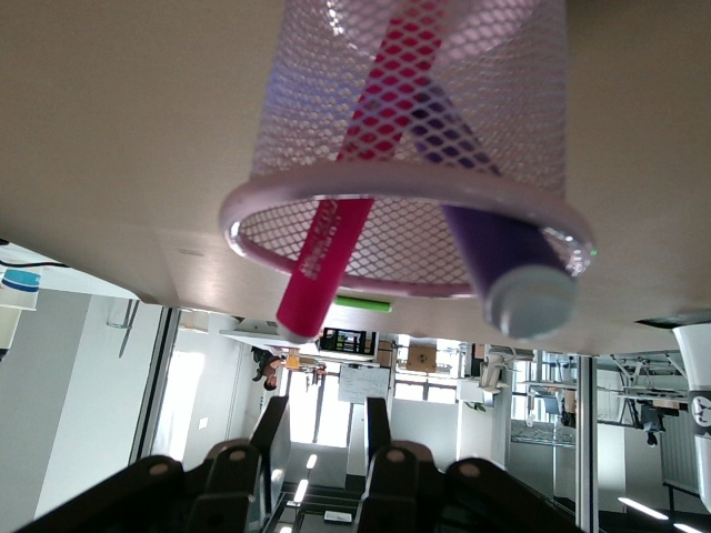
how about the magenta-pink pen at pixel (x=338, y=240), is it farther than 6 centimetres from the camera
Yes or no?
yes
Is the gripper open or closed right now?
The gripper is open, with a gap between its two dark fingers.
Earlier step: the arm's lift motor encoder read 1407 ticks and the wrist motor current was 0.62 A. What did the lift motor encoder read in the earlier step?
The lift motor encoder read 1407 ticks.
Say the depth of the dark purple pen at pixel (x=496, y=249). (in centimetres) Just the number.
7.7
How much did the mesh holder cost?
I can't tell its price from the photo.
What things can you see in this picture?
I can see a mesh holder with a pink marker and a purple one on a table, dark gripper fingers, and a room behind with windows, ceiling lights, a person and some cardboard boxes.
